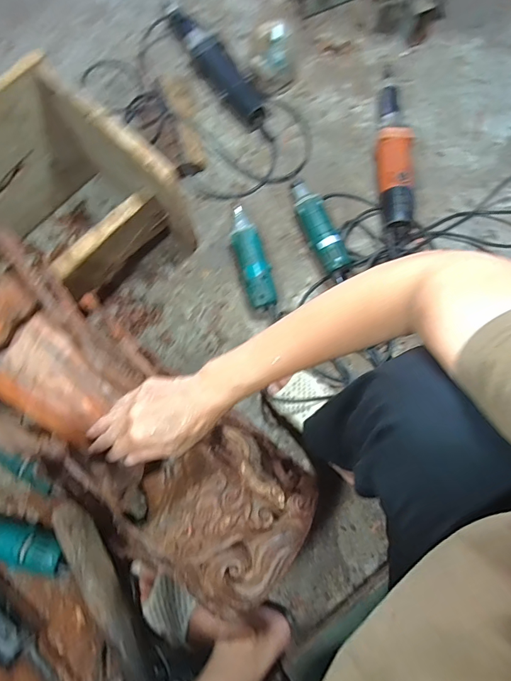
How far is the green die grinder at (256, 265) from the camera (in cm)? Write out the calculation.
Edge pixels: (237, 205), (265, 311)
Actual size ≈ 20.0 cm
Apparent size = √((265 - 237)² + (311 - 205)²) = 110 px
Focal length ≈ 400 px
Depth = focal length · actual size / apparent size = 400 · 20.0 / 110 = 72.7 cm
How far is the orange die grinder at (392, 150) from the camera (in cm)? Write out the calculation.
Edge pixels: (389, 73), (391, 228)
Actual size ≈ 30.0 cm
Apparent size = √((391 - 389)² + (228 - 73)²) = 155 px
Depth = focal length · actual size / apparent size = 400 · 30.0 / 155 = 77.4 cm
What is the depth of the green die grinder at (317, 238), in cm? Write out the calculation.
Edge pixels: (295, 181), (344, 279)
Actual size ≈ 20.3 cm
Apparent size = √((344 - 295)² + (279 - 181)²) = 110 px
Depth = focal length · actual size / apparent size = 400 · 20.3 / 110 = 73.8 cm
